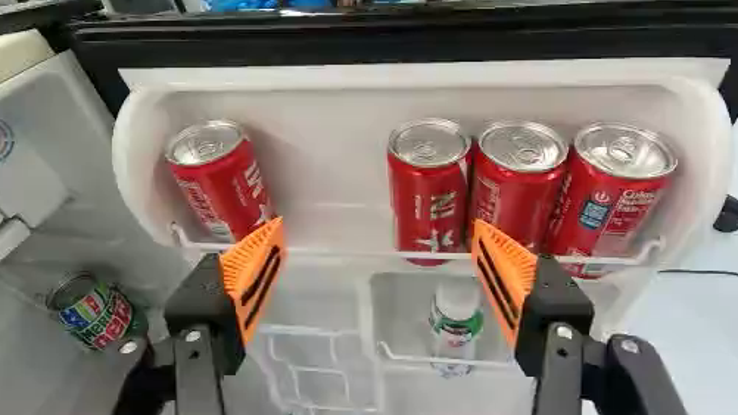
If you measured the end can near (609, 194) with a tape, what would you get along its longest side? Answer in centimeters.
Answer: 8.6 centimetres.
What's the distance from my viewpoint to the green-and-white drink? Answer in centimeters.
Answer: 33.4 centimetres.
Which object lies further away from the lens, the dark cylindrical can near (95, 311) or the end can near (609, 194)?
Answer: The dark cylindrical can.
